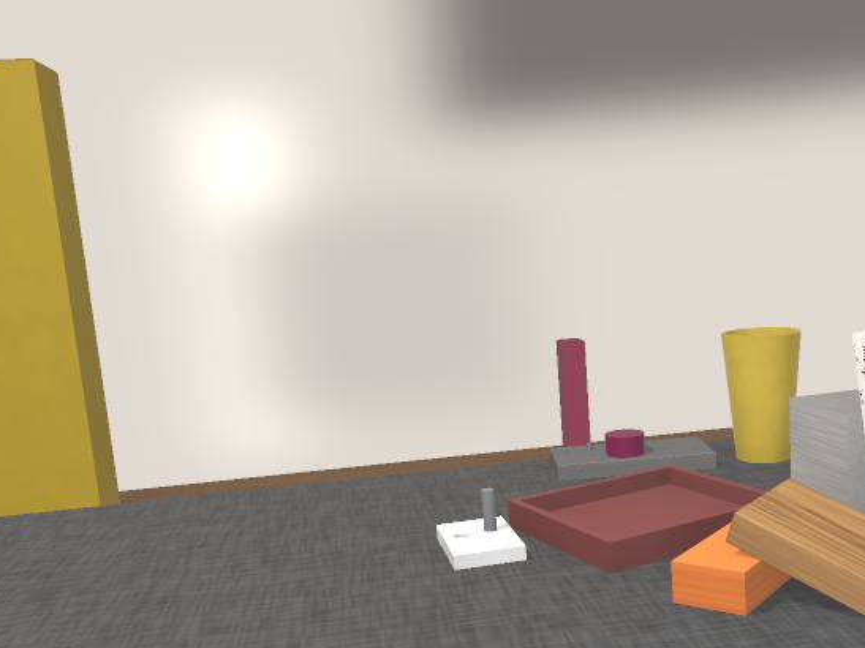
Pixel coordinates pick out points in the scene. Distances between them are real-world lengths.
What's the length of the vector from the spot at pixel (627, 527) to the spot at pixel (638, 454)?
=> 7 inches
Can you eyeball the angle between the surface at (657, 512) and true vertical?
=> 90°
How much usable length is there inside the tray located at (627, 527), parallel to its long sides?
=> 5 inches
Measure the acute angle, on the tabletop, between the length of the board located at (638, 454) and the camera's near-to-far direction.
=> 88°
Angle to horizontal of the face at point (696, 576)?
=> 90°
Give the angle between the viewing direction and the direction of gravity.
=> 85°
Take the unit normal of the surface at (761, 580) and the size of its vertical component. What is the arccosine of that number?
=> 90°
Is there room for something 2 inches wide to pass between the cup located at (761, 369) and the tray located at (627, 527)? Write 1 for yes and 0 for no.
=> 1
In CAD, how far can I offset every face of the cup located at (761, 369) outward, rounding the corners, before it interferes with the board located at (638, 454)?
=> 1 inch
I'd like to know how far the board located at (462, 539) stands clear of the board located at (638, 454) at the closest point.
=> 5 inches
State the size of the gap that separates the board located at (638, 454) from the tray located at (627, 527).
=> 2 inches
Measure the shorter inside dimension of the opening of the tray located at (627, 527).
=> 5 inches
